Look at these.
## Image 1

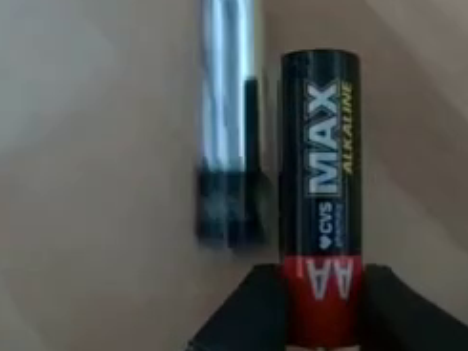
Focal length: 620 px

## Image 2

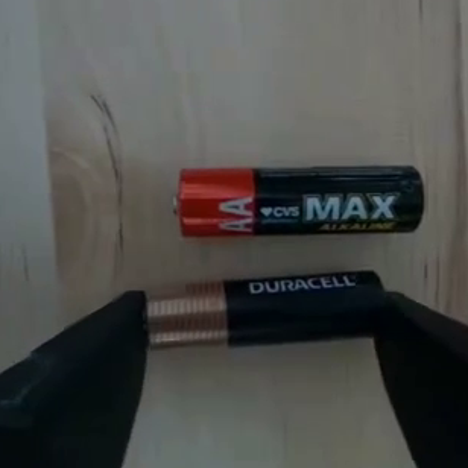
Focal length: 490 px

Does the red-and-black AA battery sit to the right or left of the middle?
right
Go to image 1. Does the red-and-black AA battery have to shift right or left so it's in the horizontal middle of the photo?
left
